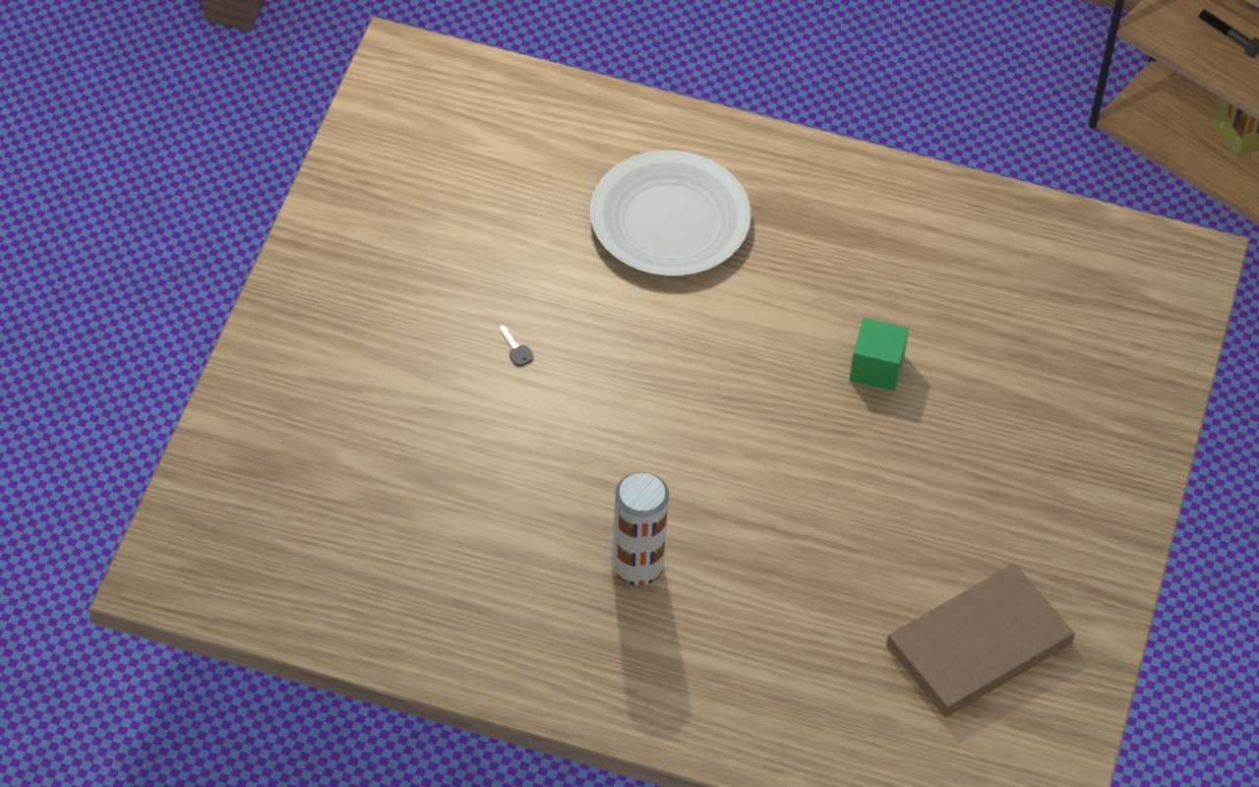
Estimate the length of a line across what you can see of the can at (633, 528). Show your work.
Real span ≈ 5.1 cm
Edge pixels: (614, 527), (666, 530)
Span in the image = √((666 - 614)² + (530 - 527)²) = 52 px
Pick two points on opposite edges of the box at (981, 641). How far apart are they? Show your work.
Real span ≈ 10.4 cm
Edge pixels: (955, 596), (1005, 682)
Span in the image = √((1005 - 955)² + (682 - 596)²) = 99 px
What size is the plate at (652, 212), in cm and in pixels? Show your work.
Real span ≈ 17.3 cm
Edge pixels: (590, 212), (749, 212)
Span in the image = 749 - 590 = 159 px
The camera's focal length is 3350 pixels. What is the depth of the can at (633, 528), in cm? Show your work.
Depth = focal length × real span / span in the image = 3350 × 5.1 / 52 = 328.6 cm
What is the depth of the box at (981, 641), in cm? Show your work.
Depth = focal length × real span / span in the image = 3350 × 10.4 / 99 = 351.9 cm
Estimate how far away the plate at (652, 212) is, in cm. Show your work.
Depth = focal length × real span / span in the image = 3350 × 17.3 / 159 = 364.5 cm
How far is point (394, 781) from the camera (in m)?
4.301
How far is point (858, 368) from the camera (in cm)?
351.6
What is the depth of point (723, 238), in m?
3.632
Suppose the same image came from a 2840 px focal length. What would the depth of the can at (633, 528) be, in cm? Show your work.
Depth = focal length × real span / span in the image = 2840 × 5.1 / 52 = 278.5 cm
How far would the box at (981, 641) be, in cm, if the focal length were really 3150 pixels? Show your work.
Depth = focal length × real span / span in the image = 3150 × 10.4 / 99 = 330.9 cm
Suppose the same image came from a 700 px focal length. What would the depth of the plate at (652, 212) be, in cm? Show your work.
Depth = focal length × real span / span in the image = 700 × 17.3 / 159 = 76.2 cm
